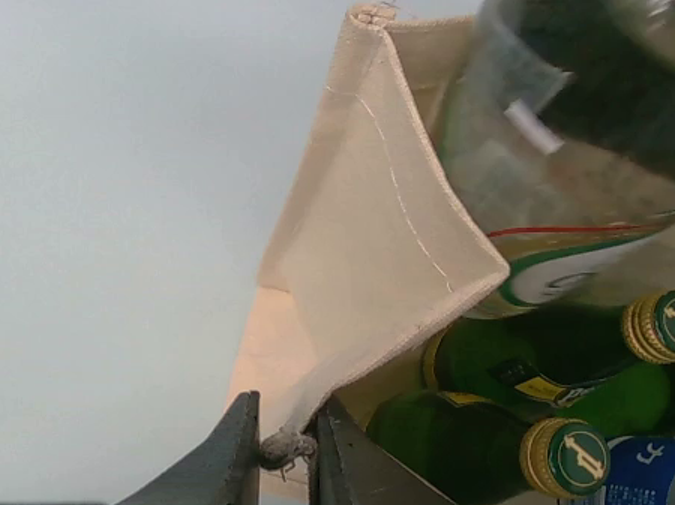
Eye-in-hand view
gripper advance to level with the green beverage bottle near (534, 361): 3.3 inches
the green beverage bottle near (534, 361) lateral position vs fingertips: right by 4.5 inches
